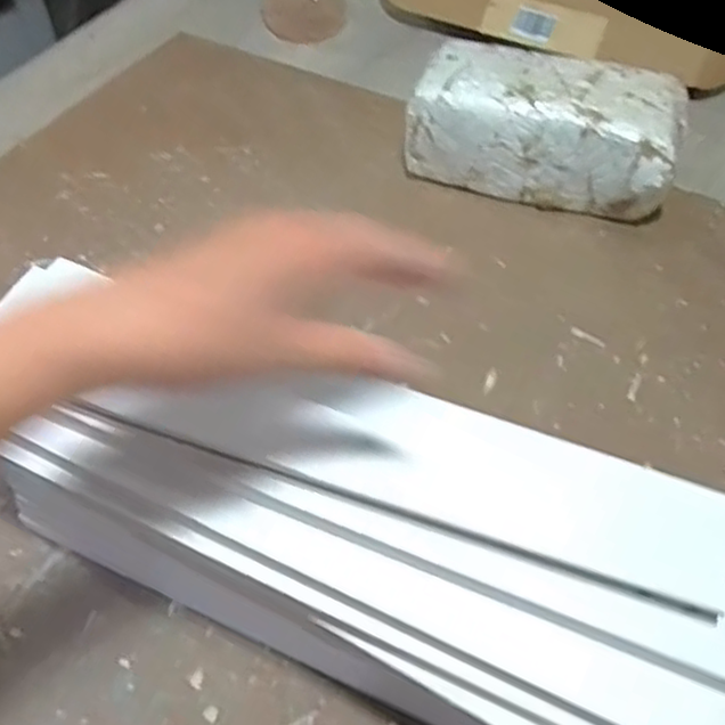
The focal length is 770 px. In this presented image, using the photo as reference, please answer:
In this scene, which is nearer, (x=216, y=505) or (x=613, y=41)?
(x=216, y=505)

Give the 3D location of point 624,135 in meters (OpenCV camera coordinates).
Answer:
(0.227, -0.197, 0.663)

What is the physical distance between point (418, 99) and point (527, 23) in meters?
0.292

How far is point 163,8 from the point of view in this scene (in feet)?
3.318

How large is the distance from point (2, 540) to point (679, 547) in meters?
0.438

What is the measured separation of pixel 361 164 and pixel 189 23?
392 mm

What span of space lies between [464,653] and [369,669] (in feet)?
0.317

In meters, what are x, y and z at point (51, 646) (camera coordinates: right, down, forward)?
(-0.196, 0.180, 0.484)

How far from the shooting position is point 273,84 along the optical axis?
85.6 centimetres

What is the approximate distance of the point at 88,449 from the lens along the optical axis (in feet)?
1.335

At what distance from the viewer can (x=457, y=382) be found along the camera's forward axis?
0.613 metres

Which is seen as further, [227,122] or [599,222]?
[227,122]

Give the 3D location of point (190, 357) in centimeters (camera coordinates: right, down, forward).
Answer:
(-6.3, -0.2, 28.0)

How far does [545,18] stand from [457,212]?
321mm

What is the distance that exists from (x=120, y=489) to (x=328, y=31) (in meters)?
0.754

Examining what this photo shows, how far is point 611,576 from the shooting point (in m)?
0.334

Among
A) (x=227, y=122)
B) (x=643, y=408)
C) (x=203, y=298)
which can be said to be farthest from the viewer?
(x=227, y=122)

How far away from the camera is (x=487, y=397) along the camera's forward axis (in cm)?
60.9

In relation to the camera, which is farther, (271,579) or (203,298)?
(271,579)

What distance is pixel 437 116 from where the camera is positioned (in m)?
0.708

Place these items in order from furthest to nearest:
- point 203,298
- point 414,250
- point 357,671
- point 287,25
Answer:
point 287,25, point 357,671, point 414,250, point 203,298

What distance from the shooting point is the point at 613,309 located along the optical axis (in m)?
0.668

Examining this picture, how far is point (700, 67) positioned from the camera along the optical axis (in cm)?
83.7
